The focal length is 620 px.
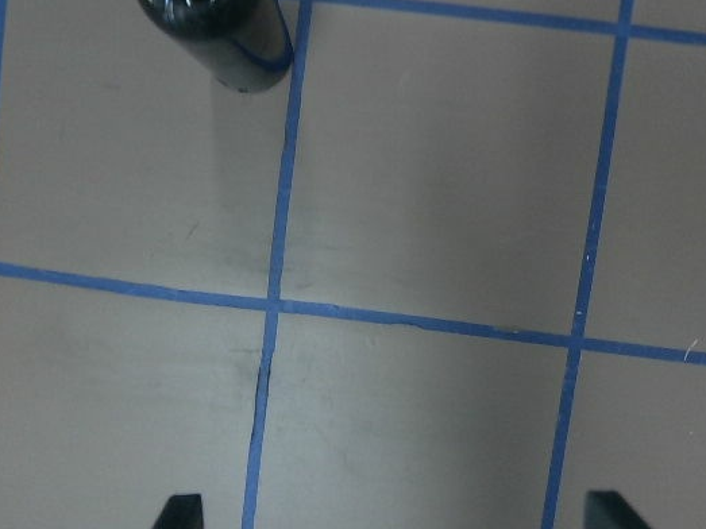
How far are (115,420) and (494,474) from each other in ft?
1.019

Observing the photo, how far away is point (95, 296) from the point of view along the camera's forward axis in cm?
49.9

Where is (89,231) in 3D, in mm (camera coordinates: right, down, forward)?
(-210, -26, 496)

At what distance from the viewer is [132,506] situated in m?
0.508

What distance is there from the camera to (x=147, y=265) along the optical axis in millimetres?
496

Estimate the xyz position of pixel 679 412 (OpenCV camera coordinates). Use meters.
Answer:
(0.257, 0.116, 0.492)

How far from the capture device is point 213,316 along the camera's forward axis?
0.497 m

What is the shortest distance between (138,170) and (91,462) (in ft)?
0.794

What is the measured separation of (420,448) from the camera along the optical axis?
49.9 cm

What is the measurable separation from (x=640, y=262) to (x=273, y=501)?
1.141 ft

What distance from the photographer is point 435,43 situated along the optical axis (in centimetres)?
48.0

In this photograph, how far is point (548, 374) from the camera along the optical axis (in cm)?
49.3

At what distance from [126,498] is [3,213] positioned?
0.252 m

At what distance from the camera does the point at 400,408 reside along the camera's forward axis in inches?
19.59

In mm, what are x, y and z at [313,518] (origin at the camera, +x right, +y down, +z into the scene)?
(-32, 208, 505)

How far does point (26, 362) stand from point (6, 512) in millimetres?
130

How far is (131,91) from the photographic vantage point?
19.25 inches

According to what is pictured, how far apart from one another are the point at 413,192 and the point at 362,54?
112 millimetres
